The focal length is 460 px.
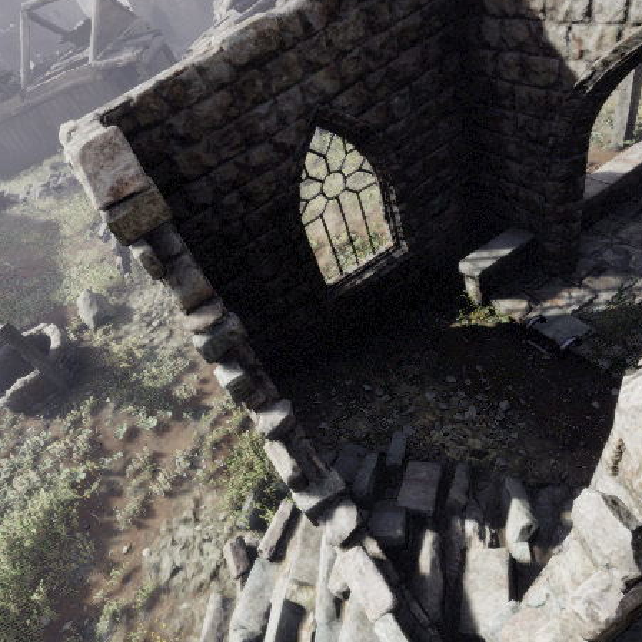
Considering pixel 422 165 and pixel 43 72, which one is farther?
pixel 43 72

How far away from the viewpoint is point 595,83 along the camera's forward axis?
573cm

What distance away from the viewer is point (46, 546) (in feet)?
22.1

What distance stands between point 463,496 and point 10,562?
257 inches

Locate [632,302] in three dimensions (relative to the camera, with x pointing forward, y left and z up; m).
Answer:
(7.05, -4.39, 0.28)

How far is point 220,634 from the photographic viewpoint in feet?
18.3

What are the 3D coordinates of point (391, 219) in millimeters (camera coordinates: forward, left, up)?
(8189, -1185, 1796)

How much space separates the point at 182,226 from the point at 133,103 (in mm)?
1643

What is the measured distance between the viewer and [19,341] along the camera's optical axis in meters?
8.32

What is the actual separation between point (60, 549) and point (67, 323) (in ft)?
20.5

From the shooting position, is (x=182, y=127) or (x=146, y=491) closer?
(x=182, y=127)

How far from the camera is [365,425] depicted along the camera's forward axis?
7407mm

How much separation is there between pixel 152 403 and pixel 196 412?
107 cm

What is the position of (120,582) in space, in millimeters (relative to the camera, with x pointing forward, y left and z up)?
(6359, 2889, -3743)

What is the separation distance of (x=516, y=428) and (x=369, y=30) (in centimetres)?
575

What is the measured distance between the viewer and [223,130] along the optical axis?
575 centimetres

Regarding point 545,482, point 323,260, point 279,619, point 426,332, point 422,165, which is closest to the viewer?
point 279,619

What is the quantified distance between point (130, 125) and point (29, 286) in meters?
10.3

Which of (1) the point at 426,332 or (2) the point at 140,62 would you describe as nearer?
(1) the point at 426,332

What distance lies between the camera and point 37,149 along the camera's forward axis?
24587mm

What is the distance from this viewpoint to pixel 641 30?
4980 millimetres

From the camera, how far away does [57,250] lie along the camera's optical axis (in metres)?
14.3

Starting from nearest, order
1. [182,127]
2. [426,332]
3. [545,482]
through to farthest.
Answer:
1. [182,127]
2. [545,482]
3. [426,332]
